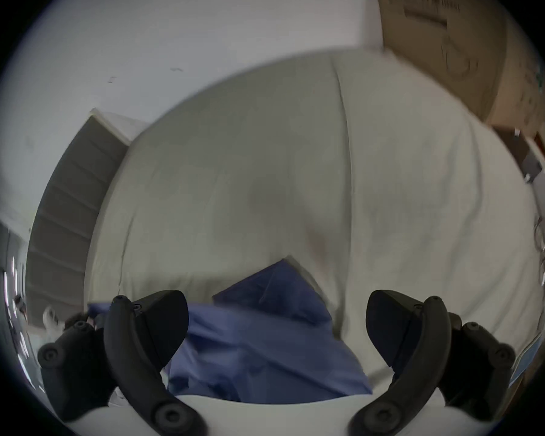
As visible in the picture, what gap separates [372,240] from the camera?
0.161m

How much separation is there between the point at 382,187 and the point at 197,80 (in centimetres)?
87.4

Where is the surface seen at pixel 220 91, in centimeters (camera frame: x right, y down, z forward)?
(-17.4, -41.4, 45.3)

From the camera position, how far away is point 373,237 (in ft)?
0.529

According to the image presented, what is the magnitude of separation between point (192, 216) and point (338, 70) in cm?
45.8

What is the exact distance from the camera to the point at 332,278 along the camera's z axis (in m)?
0.163

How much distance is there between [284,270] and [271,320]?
0.055m

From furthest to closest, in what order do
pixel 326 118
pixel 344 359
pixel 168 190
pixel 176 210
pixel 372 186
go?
pixel 168 190
pixel 176 210
pixel 326 118
pixel 372 186
pixel 344 359

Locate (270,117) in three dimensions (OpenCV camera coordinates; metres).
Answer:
(-0.004, -0.192, 0.292)

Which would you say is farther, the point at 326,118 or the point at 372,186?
the point at 326,118

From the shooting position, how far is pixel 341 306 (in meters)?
0.149

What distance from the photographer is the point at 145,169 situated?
0.445 metres

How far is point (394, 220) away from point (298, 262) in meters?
0.117

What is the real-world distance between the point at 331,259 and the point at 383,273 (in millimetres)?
57

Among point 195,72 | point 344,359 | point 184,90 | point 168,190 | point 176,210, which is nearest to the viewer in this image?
point 344,359

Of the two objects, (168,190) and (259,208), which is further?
(168,190)

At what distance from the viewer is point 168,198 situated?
32.0cm

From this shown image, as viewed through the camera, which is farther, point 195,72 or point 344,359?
point 195,72

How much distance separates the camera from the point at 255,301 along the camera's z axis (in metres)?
0.176

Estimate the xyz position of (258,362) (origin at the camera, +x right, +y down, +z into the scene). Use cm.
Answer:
(-1.5, 15.2, 13.9)

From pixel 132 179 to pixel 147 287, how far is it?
17.19 inches

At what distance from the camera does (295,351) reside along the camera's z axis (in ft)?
0.432

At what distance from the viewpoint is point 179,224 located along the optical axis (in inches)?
10.88
